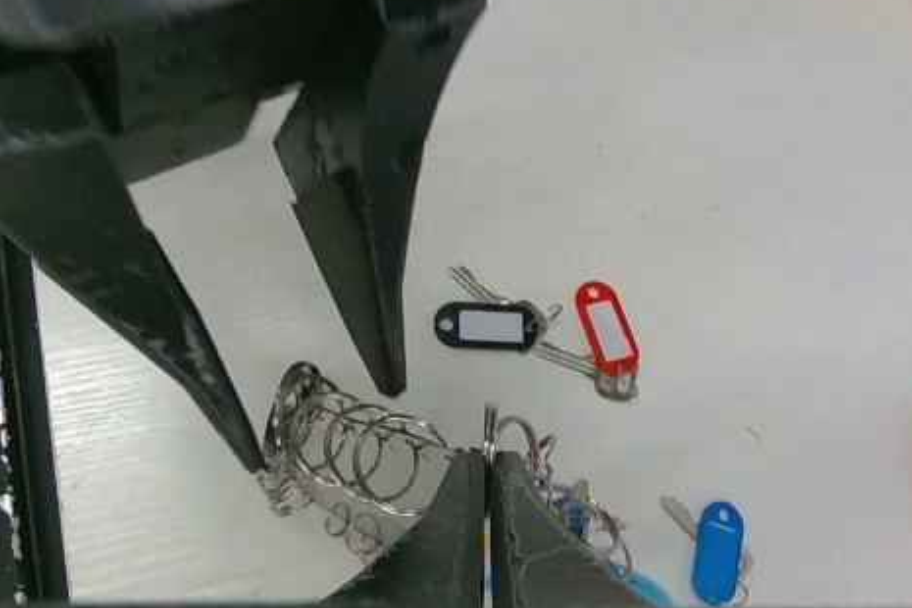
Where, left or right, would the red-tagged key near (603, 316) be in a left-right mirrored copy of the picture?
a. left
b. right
a

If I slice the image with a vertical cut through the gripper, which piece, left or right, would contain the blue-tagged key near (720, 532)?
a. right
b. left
a

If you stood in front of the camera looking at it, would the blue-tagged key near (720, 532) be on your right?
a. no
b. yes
a

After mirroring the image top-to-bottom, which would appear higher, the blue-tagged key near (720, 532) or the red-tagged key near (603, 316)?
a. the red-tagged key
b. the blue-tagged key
b

